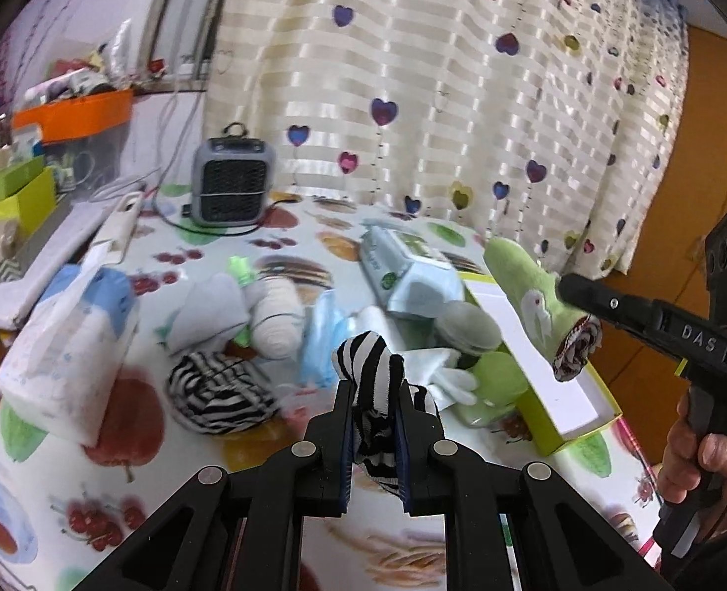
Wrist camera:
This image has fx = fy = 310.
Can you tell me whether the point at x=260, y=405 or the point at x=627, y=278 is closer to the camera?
point at x=260, y=405
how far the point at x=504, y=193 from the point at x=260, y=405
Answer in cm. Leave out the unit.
71.2
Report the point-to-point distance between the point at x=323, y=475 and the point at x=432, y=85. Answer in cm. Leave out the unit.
68.2
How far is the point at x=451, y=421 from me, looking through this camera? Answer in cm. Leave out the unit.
25.5
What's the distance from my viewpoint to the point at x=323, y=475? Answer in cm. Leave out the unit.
6.9
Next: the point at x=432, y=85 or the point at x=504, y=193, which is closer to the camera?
point at x=432, y=85
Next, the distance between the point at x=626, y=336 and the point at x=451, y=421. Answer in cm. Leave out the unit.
98.1
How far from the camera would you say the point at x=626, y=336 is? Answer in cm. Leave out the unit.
76.6
